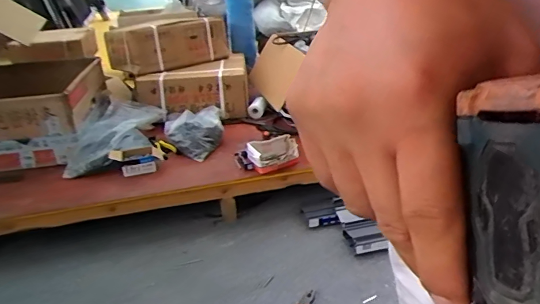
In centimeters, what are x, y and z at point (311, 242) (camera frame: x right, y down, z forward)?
(13.2, 28.7, 142.9)

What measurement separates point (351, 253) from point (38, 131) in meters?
1.088

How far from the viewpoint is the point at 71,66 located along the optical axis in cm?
189.7

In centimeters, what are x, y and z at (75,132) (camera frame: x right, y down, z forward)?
(-67.0, -6.8, 155.3)

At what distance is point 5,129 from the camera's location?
1.450m

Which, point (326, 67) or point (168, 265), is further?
point (168, 265)

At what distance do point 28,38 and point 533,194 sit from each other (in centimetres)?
238.0

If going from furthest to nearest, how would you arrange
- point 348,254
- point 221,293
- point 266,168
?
point 266,168, point 348,254, point 221,293

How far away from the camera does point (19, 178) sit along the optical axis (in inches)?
57.23

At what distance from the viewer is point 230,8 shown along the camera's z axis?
2.264 metres

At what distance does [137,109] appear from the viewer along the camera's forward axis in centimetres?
177.4

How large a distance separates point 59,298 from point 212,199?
20.73 inches

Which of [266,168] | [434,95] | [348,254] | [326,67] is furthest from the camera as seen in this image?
[266,168]

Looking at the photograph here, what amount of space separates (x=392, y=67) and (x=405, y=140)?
0.026 m

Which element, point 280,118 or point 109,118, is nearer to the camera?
point 109,118

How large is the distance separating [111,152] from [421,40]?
1416 millimetres

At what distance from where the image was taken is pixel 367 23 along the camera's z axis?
0.579 feet

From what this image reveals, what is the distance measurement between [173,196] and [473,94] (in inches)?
53.94

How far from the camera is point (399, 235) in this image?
176 mm

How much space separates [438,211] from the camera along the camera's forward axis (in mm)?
154

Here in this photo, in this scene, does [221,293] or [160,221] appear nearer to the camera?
[221,293]

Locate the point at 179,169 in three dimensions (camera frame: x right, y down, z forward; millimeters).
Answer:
(-310, 60, 1545)

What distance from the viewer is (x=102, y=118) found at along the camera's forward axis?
1.670m
